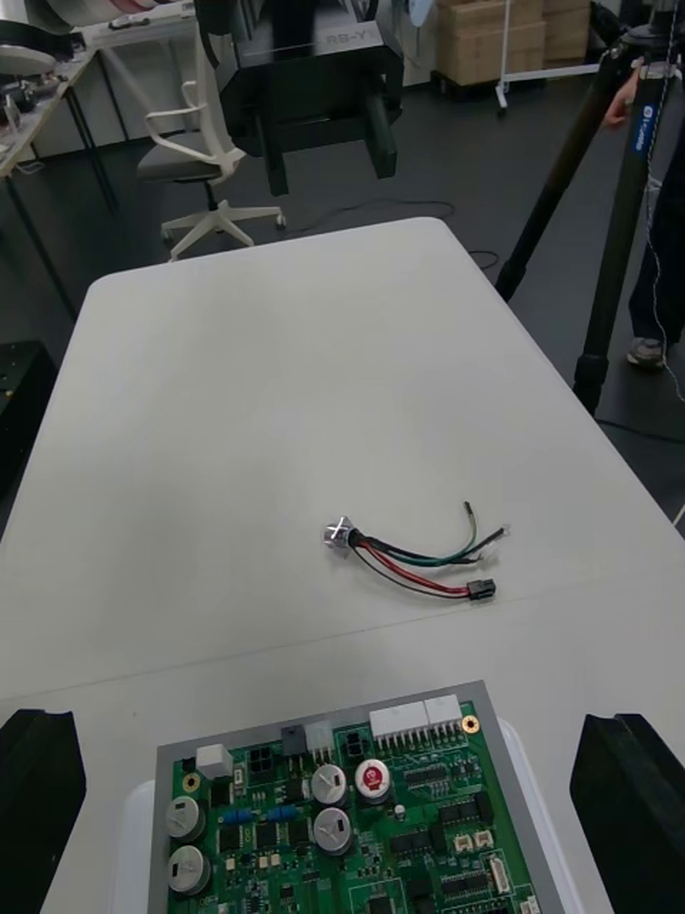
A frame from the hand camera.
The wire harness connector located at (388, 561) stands 0.9 inches high.
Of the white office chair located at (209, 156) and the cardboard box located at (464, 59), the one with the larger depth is the cardboard box.
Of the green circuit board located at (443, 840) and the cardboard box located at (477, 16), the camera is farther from the cardboard box.
